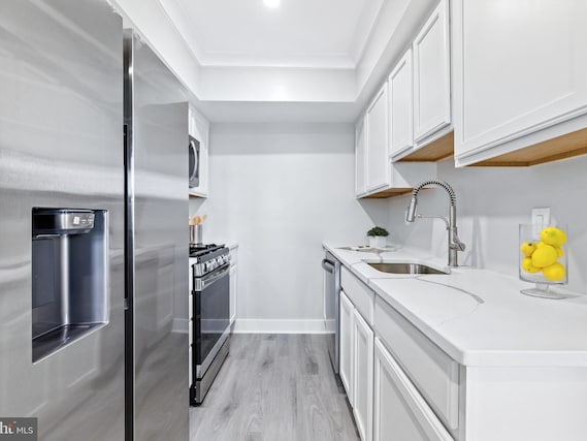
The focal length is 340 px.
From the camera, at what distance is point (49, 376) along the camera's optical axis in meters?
0.70

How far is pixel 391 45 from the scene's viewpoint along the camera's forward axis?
6.71 feet

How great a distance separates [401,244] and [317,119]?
1.53m

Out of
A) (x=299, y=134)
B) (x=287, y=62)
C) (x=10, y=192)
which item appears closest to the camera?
(x=10, y=192)

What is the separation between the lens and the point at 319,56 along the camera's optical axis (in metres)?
2.96

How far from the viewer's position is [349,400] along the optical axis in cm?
204

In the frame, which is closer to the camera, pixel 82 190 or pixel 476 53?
pixel 82 190

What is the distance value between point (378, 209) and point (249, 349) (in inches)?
76.0

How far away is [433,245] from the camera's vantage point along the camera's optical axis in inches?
92.3

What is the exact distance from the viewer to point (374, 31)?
2.32 m

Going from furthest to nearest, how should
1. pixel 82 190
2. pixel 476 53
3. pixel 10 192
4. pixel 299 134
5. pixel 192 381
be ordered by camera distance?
pixel 299 134 → pixel 192 381 → pixel 476 53 → pixel 82 190 → pixel 10 192

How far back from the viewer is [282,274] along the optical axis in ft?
12.0

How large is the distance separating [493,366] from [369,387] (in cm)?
92

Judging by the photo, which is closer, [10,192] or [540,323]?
[10,192]

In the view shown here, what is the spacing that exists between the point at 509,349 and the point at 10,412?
93 cm

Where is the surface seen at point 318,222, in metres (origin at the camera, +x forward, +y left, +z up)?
(3.68, -0.27, -0.02)

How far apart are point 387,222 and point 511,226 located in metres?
2.11

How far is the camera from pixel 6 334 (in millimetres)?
590

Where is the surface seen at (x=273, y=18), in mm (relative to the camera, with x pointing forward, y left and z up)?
(2443, 140, 1450)

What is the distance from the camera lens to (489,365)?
652mm

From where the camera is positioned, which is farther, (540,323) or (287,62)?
(287,62)

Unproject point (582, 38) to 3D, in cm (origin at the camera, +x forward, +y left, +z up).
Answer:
(77, -65, 41)

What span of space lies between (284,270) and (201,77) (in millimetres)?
2035
